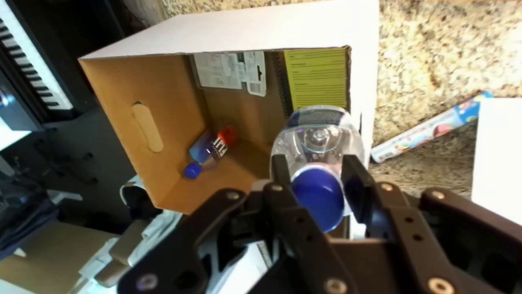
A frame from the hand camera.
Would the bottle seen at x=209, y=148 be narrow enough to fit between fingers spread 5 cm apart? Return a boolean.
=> false
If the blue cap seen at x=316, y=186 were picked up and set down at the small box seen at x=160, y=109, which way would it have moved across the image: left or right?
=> left
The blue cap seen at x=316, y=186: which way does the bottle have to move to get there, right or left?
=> right
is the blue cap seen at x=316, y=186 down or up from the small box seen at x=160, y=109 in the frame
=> down
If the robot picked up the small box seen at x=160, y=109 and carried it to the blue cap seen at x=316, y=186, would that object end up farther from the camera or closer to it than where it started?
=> closer
